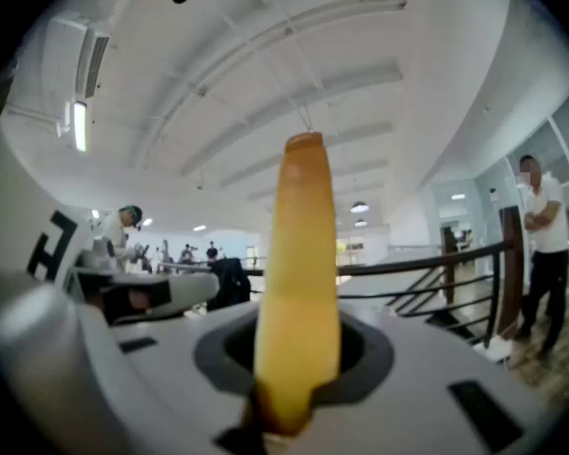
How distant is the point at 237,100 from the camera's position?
79.70 inches

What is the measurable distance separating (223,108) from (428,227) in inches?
180.54

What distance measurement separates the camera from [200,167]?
3.603m

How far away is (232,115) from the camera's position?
232.7cm

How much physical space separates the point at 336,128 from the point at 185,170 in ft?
13.414

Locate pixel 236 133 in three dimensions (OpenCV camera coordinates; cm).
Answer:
(-99.7, -192.2, 262.4)

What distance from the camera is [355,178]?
14.183 feet

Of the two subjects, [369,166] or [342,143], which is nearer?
[342,143]

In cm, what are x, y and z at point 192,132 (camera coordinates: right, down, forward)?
(-199.2, -202.0, 251.9)

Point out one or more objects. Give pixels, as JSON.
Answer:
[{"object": "person", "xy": [543, 236]}, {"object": "slice", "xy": [298, 265]}]

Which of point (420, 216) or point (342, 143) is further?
point (342, 143)

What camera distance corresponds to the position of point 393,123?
2278 mm

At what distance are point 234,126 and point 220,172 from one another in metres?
1.767

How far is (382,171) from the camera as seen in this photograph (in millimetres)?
3808

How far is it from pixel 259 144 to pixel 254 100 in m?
1.151

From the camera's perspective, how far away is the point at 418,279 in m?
1.543

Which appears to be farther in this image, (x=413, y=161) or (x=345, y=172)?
(x=345, y=172)

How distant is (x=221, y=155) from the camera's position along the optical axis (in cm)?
334.5
